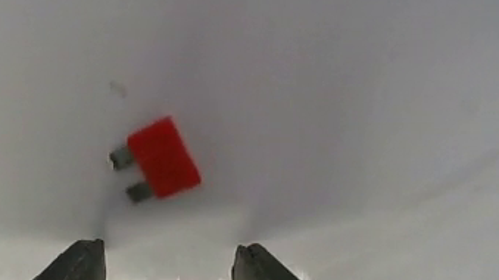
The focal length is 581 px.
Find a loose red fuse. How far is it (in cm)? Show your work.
Position in the image: (158, 159)
Edges: (137, 131), (170, 197)
Size in the image = sqrt((170 - 137)**2 + (197 - 131)**2) = 74 px
Real size ~ 1.9 cm
Distance = focal length * real size / size in the image = 581 * 1.9 / 74 = 14.9 cm
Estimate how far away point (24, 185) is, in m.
0.146
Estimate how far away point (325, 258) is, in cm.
16.2
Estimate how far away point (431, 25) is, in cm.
14.0
